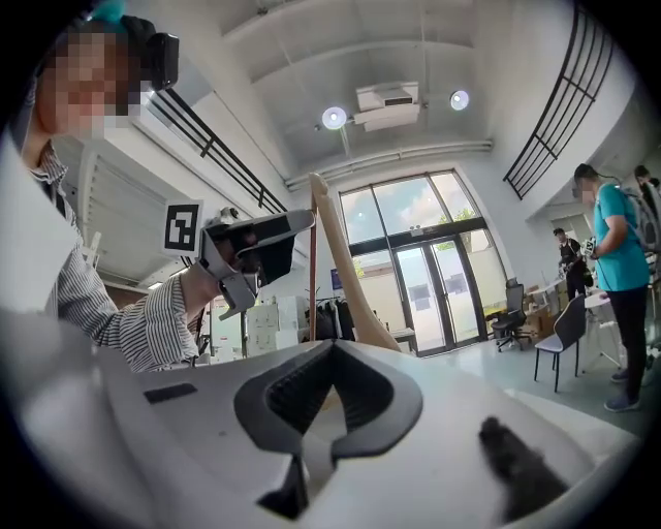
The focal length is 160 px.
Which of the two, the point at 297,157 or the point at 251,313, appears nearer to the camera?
the point at 251,313

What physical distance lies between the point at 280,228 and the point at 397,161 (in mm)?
5030

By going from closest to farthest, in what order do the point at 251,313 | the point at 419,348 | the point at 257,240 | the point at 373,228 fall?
the point at 257,240, the point at 419,348, the point at 251,313, the point at 373,228

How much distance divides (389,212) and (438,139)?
3.02m

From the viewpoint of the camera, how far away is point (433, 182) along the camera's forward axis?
3.76 m

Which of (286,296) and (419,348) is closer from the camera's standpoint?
(419,348)

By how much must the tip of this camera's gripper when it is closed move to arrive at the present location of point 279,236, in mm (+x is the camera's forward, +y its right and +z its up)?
(67, -56, 86)

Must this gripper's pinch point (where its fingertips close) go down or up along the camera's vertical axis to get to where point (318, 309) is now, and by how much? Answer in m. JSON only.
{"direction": "down", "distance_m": 0.764}

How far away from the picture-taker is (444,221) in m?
3.40

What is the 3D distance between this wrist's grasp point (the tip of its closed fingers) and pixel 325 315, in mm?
2610

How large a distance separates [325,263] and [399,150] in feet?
11.81

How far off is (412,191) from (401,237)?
5.123 feet

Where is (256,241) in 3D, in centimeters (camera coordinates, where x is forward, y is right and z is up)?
(16.6, -8.8, 2.6)

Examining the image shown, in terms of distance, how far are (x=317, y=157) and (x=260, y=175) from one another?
89.88 inches

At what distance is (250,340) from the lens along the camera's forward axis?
3.12 metres

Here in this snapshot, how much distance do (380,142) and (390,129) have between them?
1.630 ft

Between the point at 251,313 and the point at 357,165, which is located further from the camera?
the point at 357,165

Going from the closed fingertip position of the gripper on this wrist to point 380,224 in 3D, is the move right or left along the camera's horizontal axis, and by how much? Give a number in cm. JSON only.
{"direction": "right", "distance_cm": 120.1}

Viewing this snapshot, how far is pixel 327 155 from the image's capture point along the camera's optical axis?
4.42 meters

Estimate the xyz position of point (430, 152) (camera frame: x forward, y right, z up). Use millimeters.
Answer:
(3390, 2692, 3132)

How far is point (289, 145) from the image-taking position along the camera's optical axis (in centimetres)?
387.7

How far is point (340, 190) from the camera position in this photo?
14.420 ft

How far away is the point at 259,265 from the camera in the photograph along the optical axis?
0.20 meters

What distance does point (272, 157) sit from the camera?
11.221ft

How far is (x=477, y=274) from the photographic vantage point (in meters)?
2.84

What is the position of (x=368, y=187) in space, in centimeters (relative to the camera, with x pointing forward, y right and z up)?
(427.2, 101.1, 226.7)

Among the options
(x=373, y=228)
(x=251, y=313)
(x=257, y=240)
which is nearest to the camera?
(x=257, y=240)
